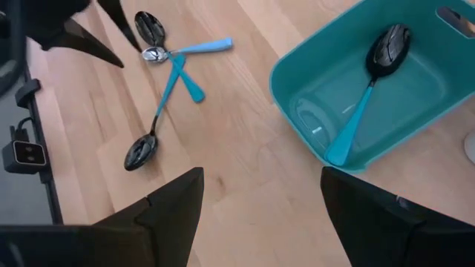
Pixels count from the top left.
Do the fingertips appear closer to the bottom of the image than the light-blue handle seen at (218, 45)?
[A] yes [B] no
A
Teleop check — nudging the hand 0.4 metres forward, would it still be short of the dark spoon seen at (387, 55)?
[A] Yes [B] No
B
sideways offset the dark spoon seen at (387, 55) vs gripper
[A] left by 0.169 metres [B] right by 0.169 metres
B
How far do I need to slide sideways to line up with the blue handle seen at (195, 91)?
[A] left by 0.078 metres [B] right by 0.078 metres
A
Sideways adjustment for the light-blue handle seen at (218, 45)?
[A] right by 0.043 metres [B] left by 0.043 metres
B
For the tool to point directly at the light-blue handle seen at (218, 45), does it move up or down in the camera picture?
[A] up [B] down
A
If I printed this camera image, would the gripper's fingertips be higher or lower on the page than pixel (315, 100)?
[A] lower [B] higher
A
